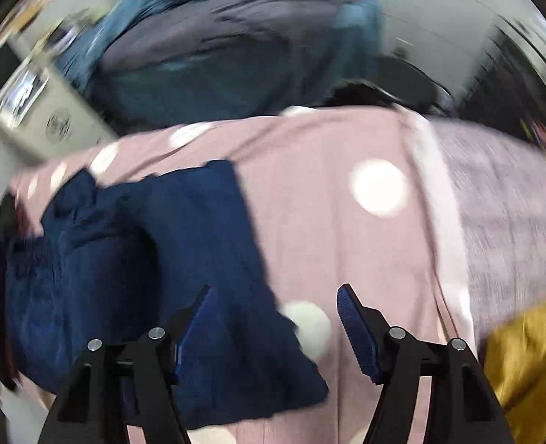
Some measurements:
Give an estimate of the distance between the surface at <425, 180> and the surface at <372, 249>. 11.5 cm
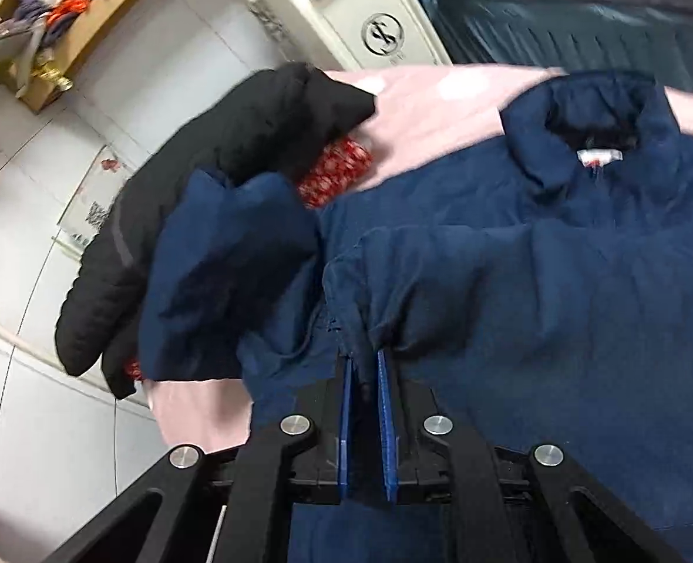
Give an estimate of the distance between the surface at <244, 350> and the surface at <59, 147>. 140.8 cm
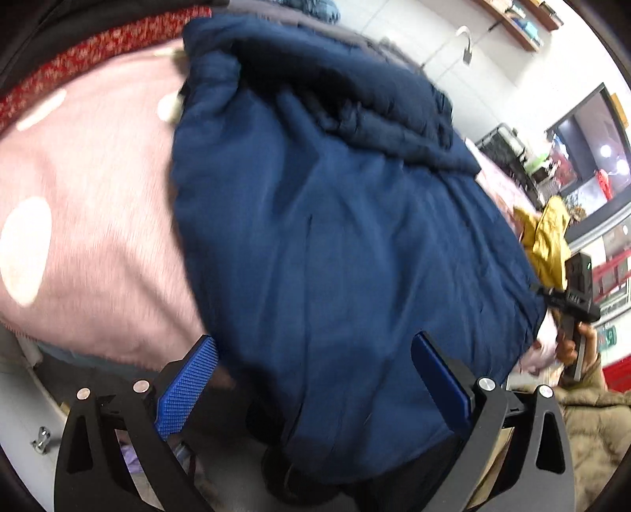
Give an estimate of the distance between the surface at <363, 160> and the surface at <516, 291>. 28.7 cm
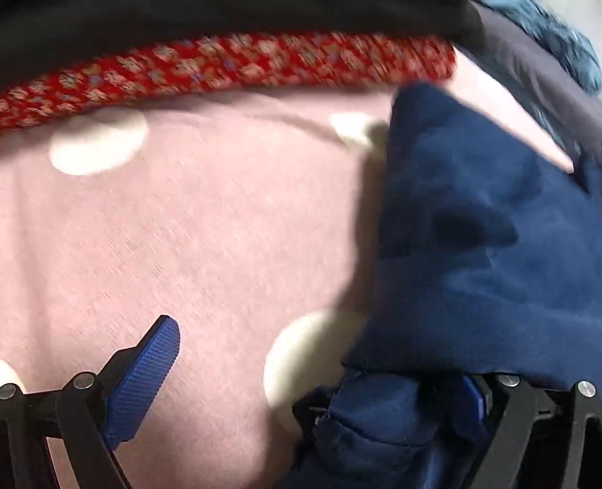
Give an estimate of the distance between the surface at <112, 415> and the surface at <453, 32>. 34.4 cm
